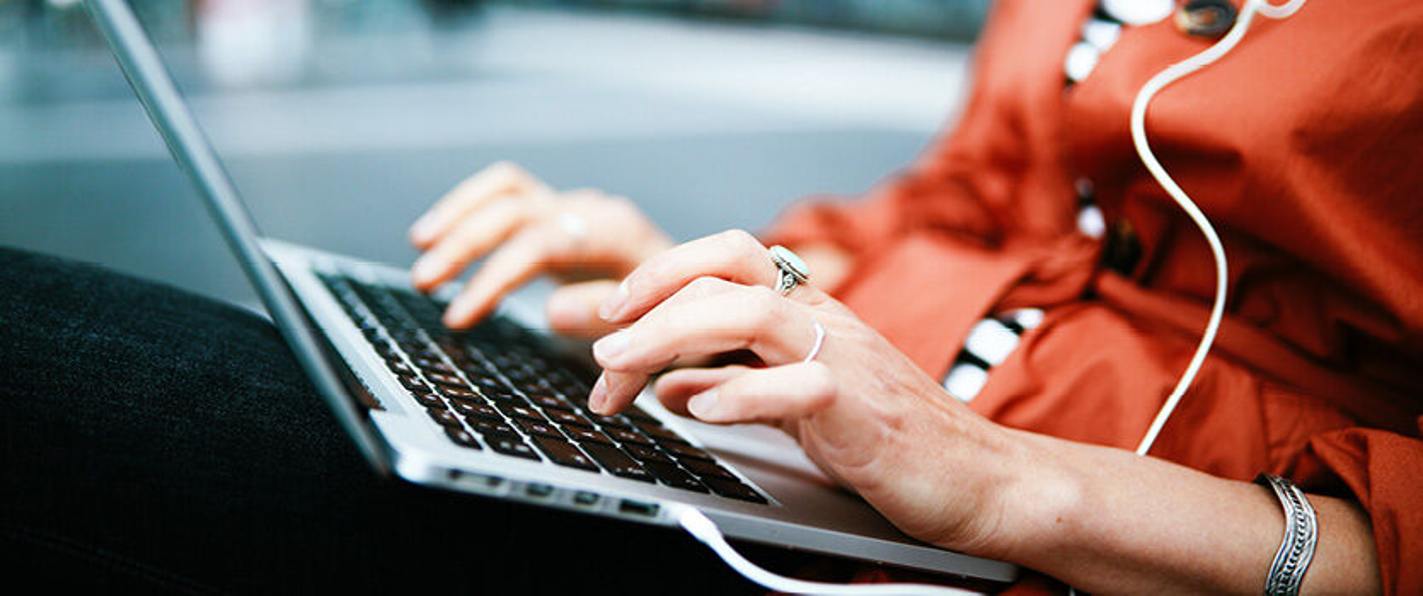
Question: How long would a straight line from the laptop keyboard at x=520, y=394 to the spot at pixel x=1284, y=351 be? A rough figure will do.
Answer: about 31 centimetres

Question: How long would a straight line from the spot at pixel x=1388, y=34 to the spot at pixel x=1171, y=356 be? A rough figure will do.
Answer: about 14 centimetres

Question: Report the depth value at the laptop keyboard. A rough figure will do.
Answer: about 49 centimetres

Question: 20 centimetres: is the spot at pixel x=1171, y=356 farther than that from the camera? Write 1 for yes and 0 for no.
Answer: 1

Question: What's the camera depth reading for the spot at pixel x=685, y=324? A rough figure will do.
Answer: about 37 centimetres

